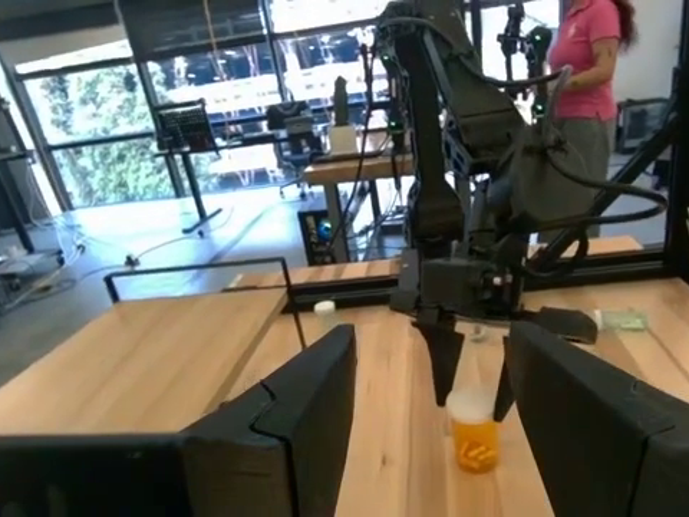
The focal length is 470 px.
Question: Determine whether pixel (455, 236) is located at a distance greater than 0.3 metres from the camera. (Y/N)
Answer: Y.

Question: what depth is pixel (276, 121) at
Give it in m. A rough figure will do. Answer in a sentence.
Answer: Pixel (276, 121) has a depth from the camera of 3.89 metres.

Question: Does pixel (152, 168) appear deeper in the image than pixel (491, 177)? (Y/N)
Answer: Y.

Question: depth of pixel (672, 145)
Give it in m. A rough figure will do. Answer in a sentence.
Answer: Relative to the camera, pixel (672, 145) sits at a depth of 0.59 metres.

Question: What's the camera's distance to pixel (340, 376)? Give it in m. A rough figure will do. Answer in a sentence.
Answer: Measured from the camera, pixel (340, 376) is 0.09 metres away.

